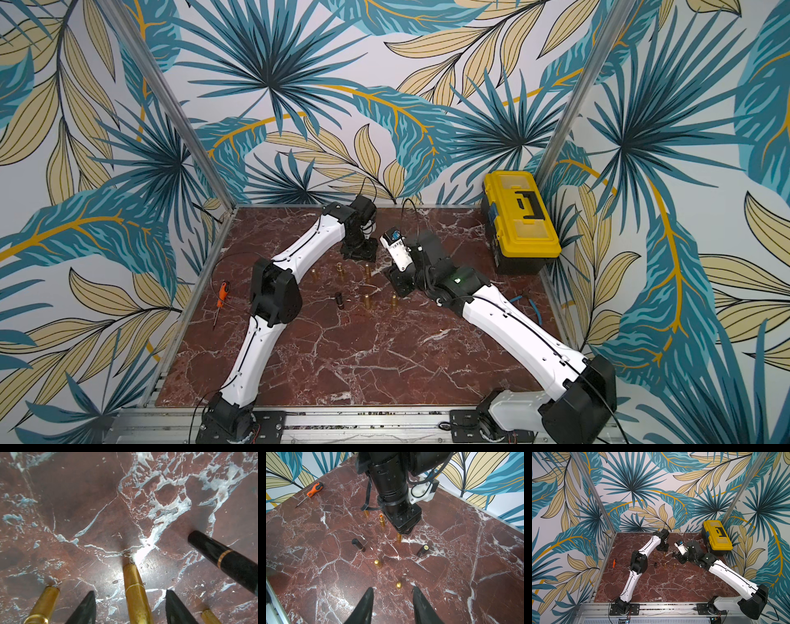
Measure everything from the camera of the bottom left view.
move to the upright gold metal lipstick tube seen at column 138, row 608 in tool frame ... 0.2 inches right, 0.7 inches down and 0.1 inches forward
